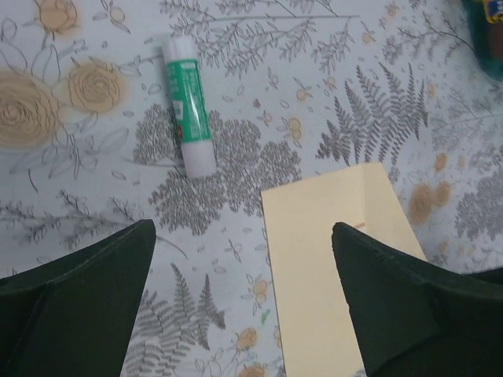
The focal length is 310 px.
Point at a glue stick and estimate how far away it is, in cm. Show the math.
Location: (181, 54)
Edges: (177, 37), (201, 177)
Apparent size = sqrt((201 - 177)^2 + (177 - 37)^2) = 142 px
Real size ≈ 8.3 cm
Distance = focal length * real size / apparent size = 310 * 8.3 / 142 = 18.1 cm
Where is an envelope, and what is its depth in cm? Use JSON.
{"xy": [355, 195], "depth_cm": 28.6}
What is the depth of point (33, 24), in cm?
15.6
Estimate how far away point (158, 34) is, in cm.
18.5
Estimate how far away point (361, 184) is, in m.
0.29
